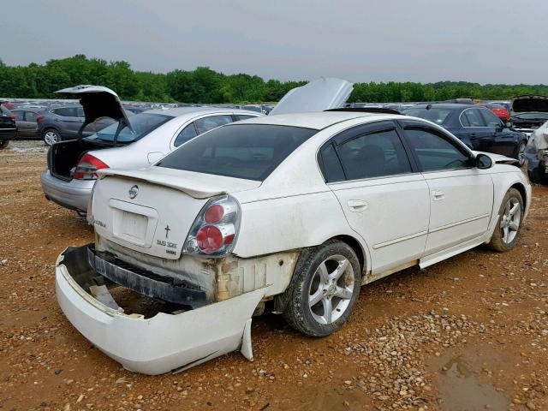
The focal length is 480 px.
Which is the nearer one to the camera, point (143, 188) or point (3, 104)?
point (143, 188)

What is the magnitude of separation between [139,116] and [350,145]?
384 cm

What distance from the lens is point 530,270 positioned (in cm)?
466

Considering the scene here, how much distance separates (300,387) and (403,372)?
659mm

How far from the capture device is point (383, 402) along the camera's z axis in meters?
2.66

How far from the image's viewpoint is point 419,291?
4.17m

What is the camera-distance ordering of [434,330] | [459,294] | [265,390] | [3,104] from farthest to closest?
[3,104]
[459,294]
[434,330]
[265,390]

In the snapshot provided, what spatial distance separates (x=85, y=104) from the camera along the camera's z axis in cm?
575

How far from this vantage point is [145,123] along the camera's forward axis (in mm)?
6195

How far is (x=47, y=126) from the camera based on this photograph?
17.4 metres

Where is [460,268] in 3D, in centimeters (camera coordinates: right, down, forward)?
(183, 62, 473)

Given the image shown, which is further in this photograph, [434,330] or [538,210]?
[538,210]

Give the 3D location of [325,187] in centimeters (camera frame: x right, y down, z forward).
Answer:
(35, -12, 323)

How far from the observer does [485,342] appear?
329 cm

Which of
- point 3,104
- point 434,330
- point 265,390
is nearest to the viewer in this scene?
point 265,390

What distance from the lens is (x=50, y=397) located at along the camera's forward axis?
2691 millimetres

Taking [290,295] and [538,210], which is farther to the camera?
[538,210]

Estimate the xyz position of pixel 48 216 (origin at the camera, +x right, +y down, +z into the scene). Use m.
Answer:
(-3.26, 0.15, 6.98)

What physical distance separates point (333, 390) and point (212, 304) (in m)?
0.86

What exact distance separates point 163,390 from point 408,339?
1670mm

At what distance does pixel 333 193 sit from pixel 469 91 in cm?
6403

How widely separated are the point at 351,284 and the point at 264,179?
3.36 ft

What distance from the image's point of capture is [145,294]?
2955 millimetres
